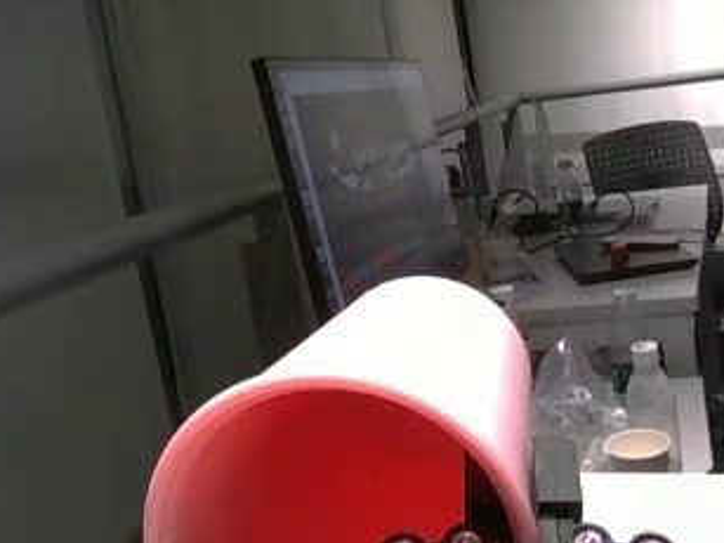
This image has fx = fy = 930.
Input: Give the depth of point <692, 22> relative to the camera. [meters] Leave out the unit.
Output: 2.96
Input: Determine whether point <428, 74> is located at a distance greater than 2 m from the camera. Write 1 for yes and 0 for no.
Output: 1
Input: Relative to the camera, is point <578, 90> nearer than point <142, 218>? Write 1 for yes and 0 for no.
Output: 0
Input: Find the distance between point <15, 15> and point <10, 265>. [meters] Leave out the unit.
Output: 0.49
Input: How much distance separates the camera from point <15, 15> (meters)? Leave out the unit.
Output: 1.21
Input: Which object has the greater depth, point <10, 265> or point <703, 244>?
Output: point <703, 244>
